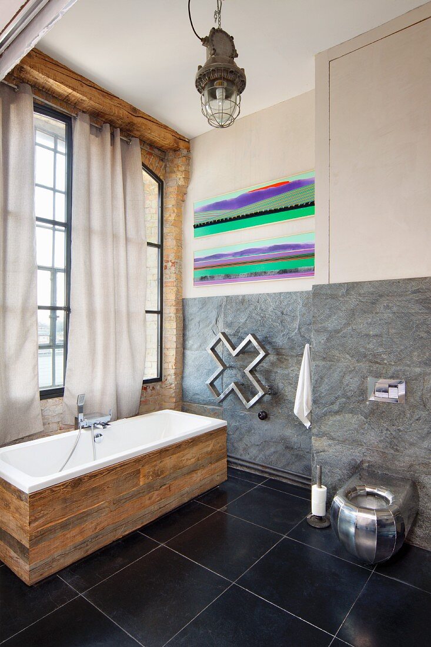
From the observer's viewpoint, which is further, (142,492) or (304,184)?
(304,184)

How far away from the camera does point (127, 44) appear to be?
2705 millimetres

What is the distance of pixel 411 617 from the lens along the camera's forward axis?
1.79 meters

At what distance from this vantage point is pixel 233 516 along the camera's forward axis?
271 cm

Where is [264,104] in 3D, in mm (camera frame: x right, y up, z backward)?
(429, 1924, -3410)

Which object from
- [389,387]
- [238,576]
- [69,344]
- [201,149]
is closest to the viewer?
[238,576]

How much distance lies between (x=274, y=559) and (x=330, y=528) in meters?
0.54

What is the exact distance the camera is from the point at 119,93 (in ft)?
10.7

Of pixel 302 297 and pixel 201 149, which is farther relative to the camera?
pixel 201 149

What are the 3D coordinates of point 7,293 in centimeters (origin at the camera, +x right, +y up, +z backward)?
(-146, 21, -272)

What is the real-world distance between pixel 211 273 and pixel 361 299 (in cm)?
165

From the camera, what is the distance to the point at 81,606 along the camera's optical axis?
1826 mm

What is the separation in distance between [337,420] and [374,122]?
1.98 meters

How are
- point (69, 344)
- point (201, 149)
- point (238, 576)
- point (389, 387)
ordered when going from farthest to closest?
point (201, 149), point (69, 344), point (389, 387), point (238, 576)

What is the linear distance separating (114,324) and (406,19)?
2.98 m

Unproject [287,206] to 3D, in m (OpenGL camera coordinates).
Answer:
(0.62, 1.00, -3.31)

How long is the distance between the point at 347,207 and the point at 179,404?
2498 mm

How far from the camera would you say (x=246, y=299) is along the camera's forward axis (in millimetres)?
3541

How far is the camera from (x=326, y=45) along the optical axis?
2703mm

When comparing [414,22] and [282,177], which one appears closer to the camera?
[414,22]

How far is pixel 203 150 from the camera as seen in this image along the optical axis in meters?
3.95

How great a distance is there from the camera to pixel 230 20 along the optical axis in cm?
247

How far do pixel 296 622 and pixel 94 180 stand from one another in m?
3.28
